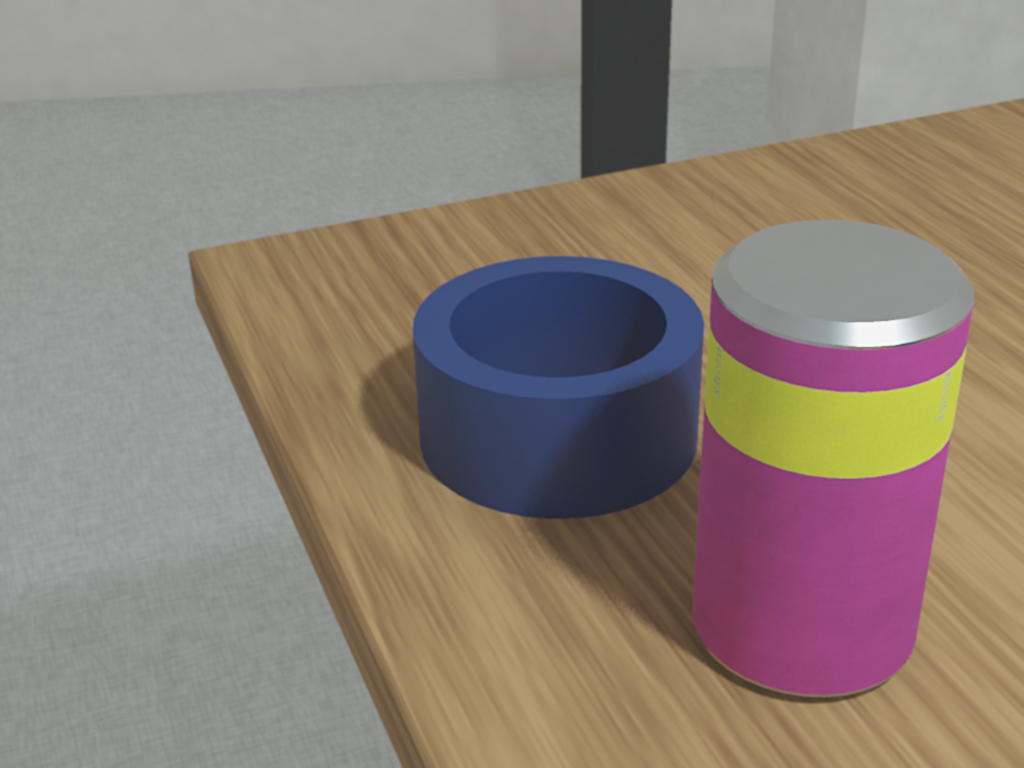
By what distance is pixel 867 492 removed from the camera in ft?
1.18

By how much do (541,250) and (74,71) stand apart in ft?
7.76

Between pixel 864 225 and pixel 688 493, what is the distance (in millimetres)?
135

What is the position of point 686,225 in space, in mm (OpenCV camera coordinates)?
(83, -75, 668)

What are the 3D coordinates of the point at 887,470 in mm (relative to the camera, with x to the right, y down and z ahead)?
(95, 22, 357)

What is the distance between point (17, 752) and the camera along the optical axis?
51.78 inches

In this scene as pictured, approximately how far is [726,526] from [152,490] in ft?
4.50

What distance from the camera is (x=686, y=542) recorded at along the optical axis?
0.46 meters

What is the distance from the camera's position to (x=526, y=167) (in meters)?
2.46

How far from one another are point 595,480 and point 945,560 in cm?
11.5

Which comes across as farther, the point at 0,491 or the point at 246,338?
the point at 0,491

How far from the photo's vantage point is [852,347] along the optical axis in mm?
337

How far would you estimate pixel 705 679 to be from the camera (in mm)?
409

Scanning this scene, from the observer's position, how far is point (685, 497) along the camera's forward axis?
48.5 cm

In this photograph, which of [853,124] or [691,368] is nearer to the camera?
[691,368]

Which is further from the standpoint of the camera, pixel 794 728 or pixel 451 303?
pixel 451 303

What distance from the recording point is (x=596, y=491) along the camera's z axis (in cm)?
47.1

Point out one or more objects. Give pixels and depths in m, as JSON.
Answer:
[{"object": "can", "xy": [824, 451], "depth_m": 0.354}]
